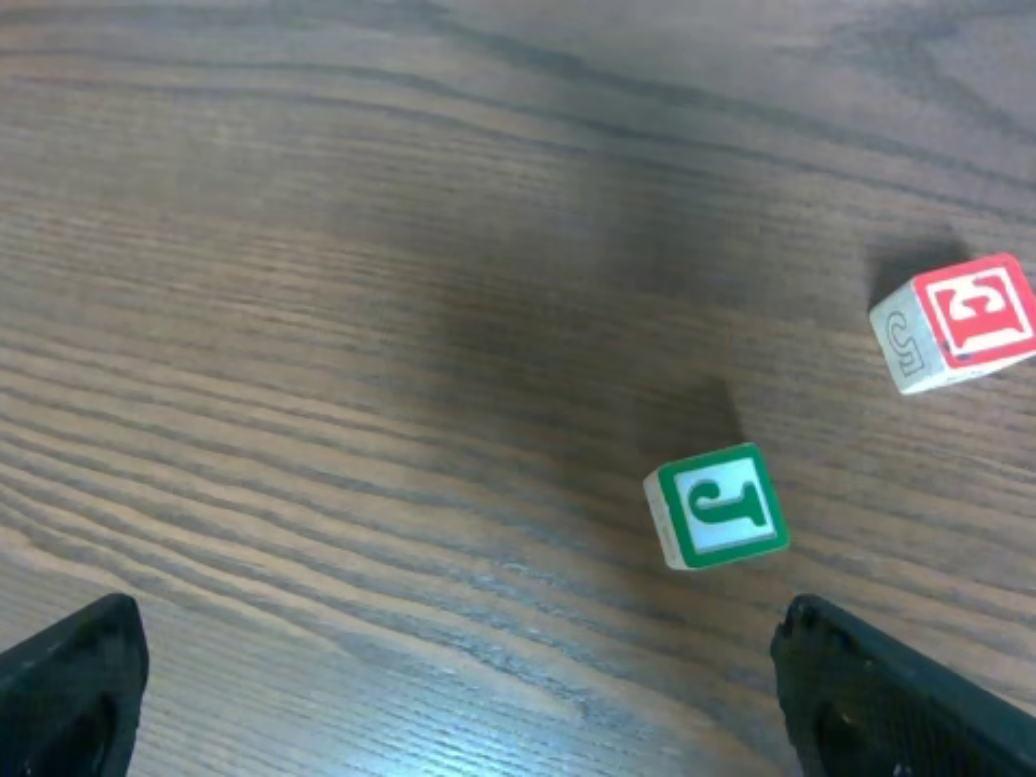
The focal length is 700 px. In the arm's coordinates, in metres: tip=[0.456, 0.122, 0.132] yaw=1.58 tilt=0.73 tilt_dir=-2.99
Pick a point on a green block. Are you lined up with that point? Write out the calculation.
Green block: pixel (711, 493)
Spot straight below the gripper: (499, 603)
Gap right in the picture: about 0.062 m
Gap up in the picture: about 0.031 m
Picture right, in the arm's axes = (cos(yaw), sin(yaw)) = (cos(1.58), sin(1.58)) = (-0.009, 1.000)
Picture up, in the arm's axes = (-sin(yaw), cos(yaw)) = (-1.000, -0.009)
Move = gap right * picture right + gap up * picture up = 0.062 * (-0.009, 1.000) + 0.031 * (-1.000, -0.009) = (-0.032, 0.062) m
New position = tip + move = (0.456, 0.122) + (-0.032, 0.062) = (0.424, 0.184) m
Distance to move = sqrt((-0.032)^2 + 0.062^2) = 0.070 m
Lined up (within 0.02 m)? 0.070 >= 0.02, so no
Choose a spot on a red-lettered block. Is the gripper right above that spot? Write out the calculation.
Red-lettered block: pixel (959, 324)
Spot straight below the gripper: (499, 603)
Gap right in the picture: about 0.134 m
Gap up in the picture: about 0.079 m
Picture right, in the arm's axes = (cos(yaw), sin(yaw)) = (cos(1.58), sin(1.58)) = (-0.009, 1.000)
Picture up, in the arm's axes = (-sin(yaw), cos(yaw)) = (-1.000, -0.009)
Move = gap right * picture right + gap up * picture up = 0.134 * (-0.009, 1.000) + 0.079 * (-1.000, -0.009) = (-0.080, 0.133) m
New position = tip + move = (0.456, 0.122) + (-0.080, 0.133) = (0.376, 0.255) m
Distance to move = sqrt((-0.080)^2 + 0.133^2) = 0.155 m
Lined up (within 0.02 m)? 0.155 >= 0.02, so no
